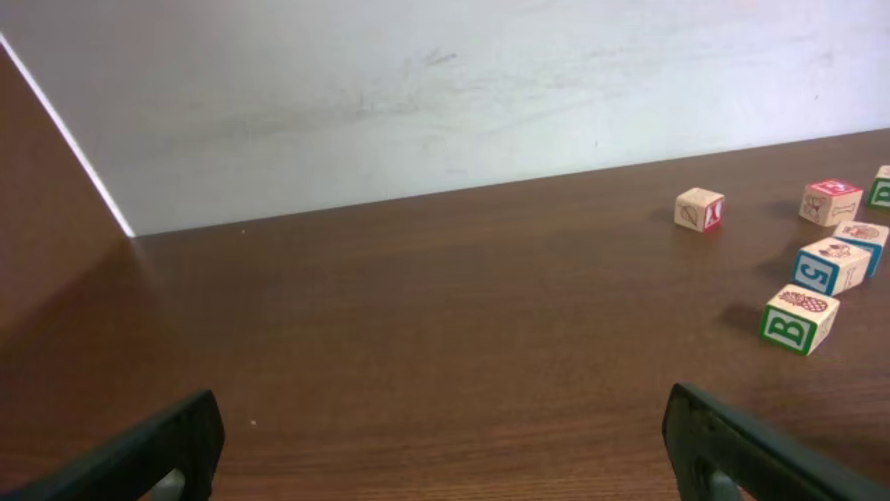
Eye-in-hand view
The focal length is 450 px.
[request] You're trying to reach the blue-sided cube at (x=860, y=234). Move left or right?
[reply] Right, as far as I can tell.
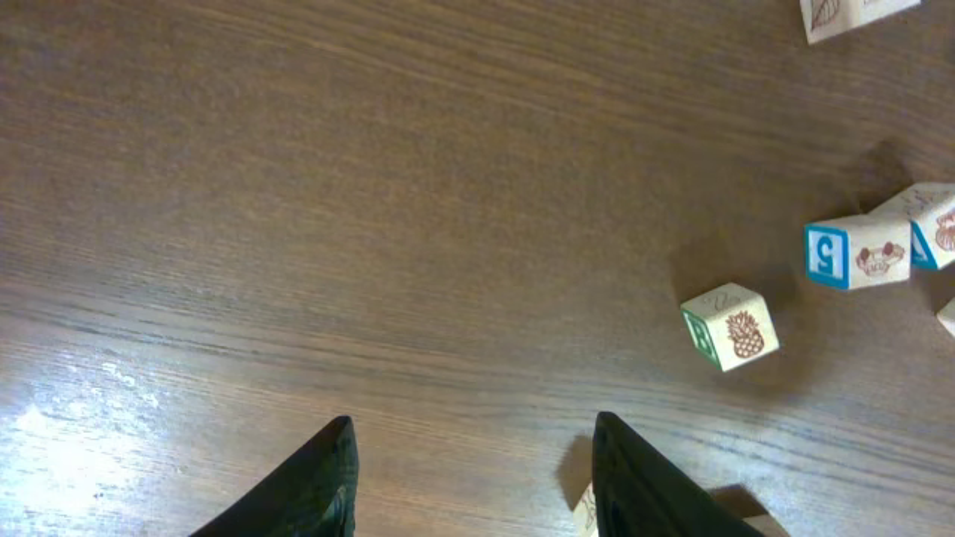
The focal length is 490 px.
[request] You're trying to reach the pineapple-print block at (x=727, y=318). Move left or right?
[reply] Right, as far as I can tell.
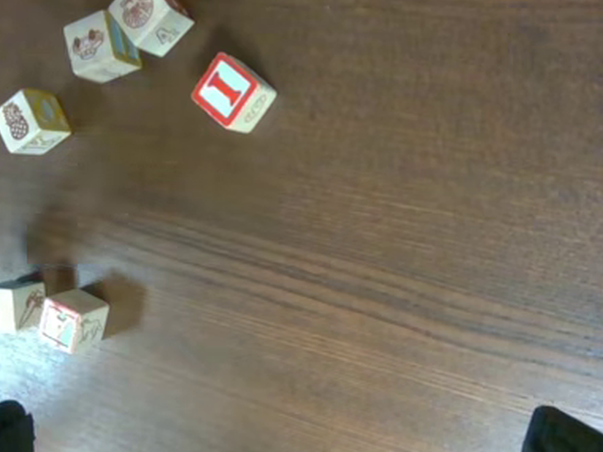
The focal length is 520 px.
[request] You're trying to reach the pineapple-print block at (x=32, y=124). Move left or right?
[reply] Left, as far as I can tell.
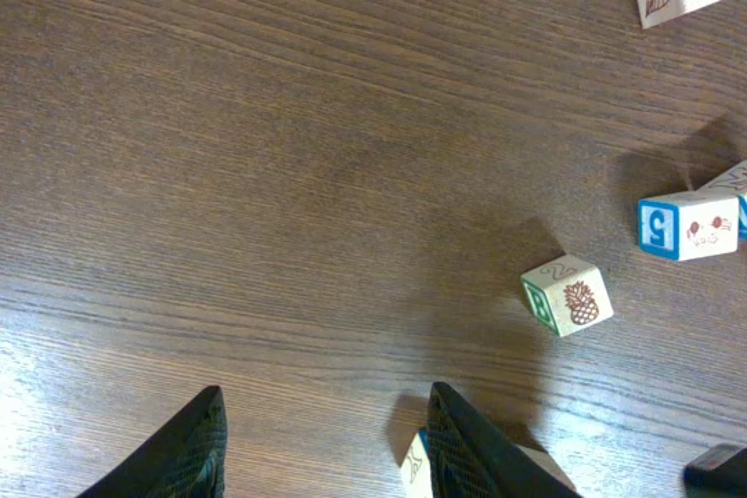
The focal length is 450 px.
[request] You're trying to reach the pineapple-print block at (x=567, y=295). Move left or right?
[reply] Right, as far as I can tell.
